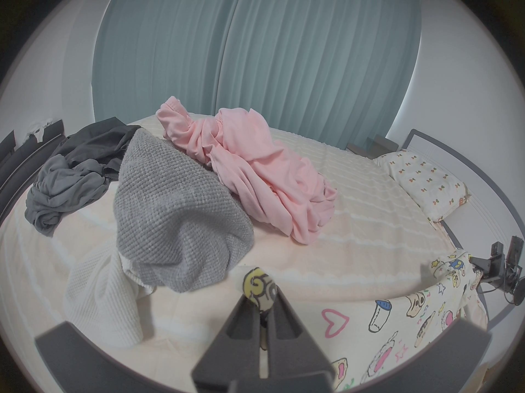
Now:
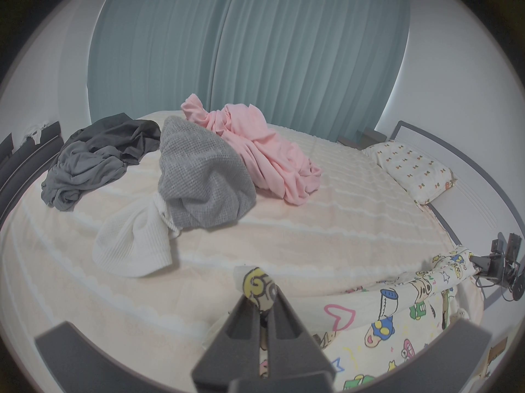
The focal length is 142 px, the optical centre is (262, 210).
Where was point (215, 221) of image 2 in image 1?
[193, 286]
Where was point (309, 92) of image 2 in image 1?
[319, 96]
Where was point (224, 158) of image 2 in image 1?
[199, 204]
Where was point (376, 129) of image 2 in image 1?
[387, 136]
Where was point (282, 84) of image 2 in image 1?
[291, 87]
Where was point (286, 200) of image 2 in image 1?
[293, 238]
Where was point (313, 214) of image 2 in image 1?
[326, 256]
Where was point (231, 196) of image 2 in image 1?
[215, 252]
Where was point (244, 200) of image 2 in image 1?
[236, 248]
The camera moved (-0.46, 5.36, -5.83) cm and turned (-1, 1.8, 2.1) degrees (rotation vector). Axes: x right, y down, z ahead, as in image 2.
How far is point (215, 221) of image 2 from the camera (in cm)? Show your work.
Match in image 1: (193, 286)
Lens distortion: too large to triangulate
Depth by eye ~ 16.7 cm
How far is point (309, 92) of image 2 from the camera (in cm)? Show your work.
Match in image 1: (319, 96)
Lens distortion: too large to triangulate
Depth by eye ~ 99.9 cm
